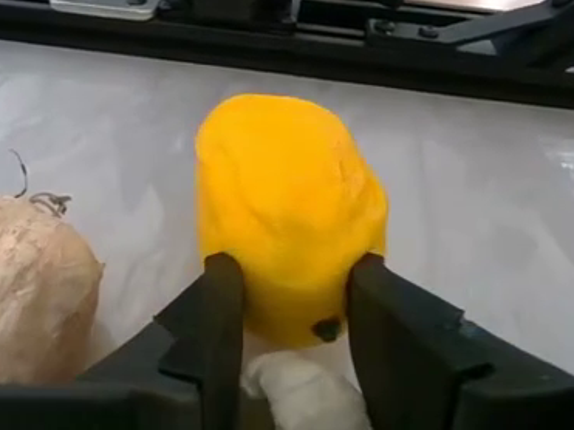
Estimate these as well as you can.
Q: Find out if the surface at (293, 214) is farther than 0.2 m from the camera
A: no
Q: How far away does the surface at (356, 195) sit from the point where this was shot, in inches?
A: 4.0 in
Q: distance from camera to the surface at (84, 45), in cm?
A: 22.8 cm
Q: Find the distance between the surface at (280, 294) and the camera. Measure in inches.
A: 3.9 in
